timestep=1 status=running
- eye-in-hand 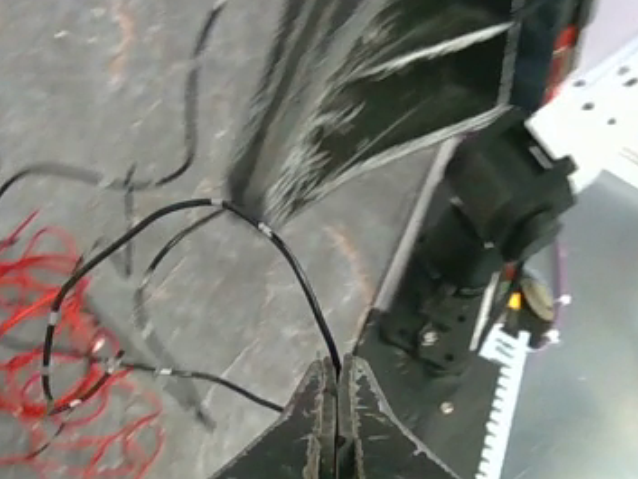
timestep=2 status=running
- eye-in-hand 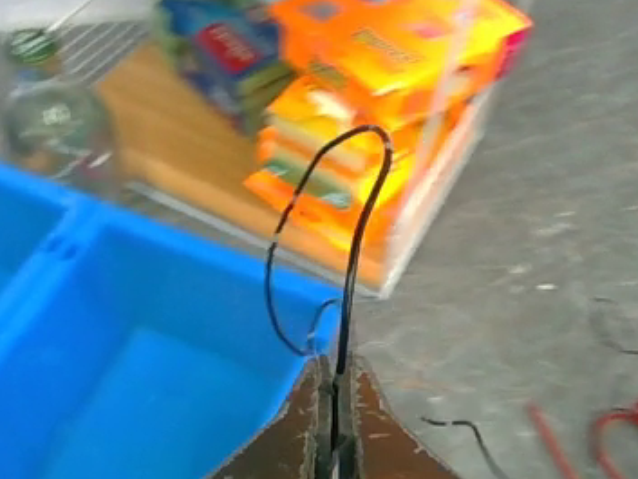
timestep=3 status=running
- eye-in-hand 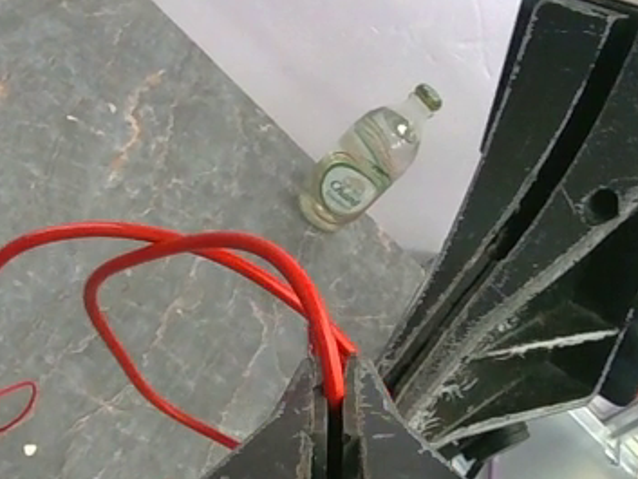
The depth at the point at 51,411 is 16.2 in.
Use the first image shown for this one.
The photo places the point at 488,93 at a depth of 7.3 in.
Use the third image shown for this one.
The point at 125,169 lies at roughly 22.8 in from the camera.
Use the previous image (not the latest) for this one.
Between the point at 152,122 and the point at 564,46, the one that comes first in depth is the point at 152,122.
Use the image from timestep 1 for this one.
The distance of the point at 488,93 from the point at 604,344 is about 18.8 in.
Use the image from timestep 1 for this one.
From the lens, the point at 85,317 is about 17.8 in away.
